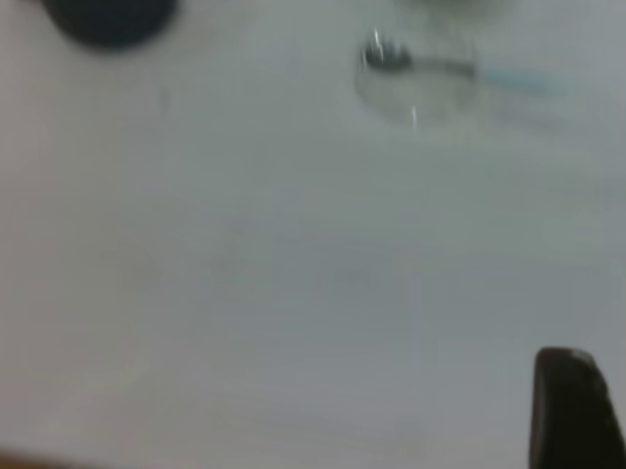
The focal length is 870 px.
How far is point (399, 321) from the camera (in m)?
0.501
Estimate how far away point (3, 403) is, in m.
0.486
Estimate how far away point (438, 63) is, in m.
0.595
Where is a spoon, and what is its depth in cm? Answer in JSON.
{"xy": [385, 55], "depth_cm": 60.0}
